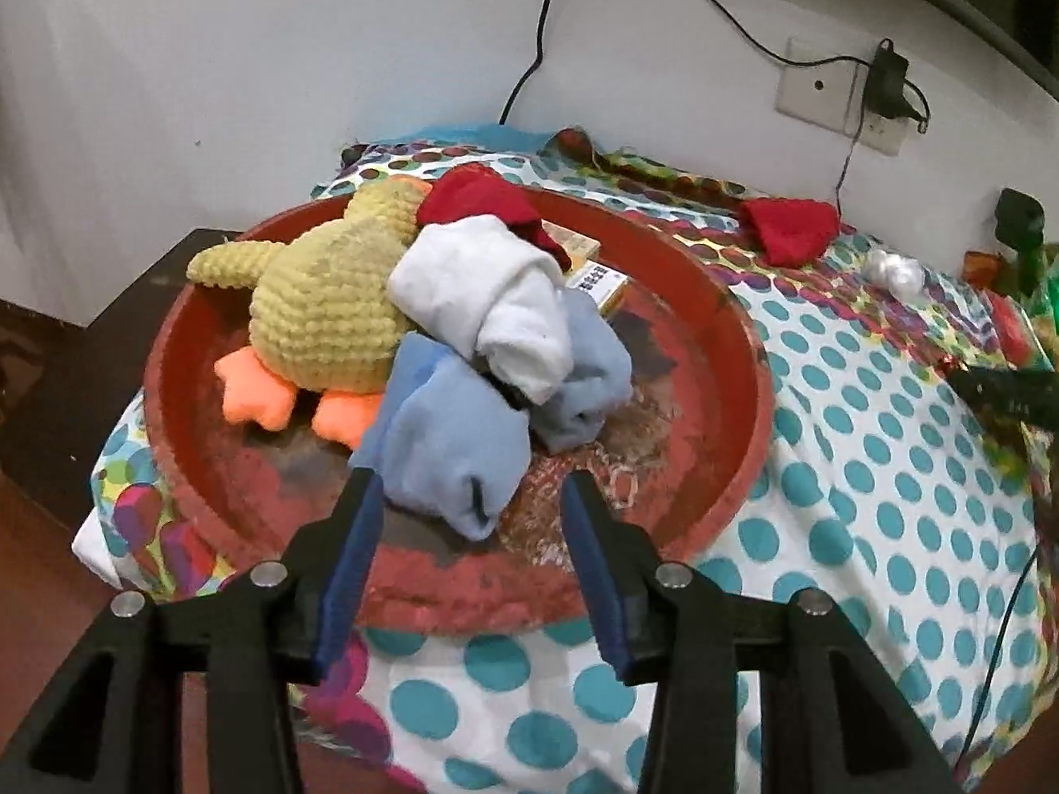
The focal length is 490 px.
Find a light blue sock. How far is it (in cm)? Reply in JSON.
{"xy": [574, 415], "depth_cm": 21.6}
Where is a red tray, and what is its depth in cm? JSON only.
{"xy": [680, 459], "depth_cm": 22.2}
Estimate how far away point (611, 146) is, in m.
0.48
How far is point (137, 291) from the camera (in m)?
0.56
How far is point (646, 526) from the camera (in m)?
0.19
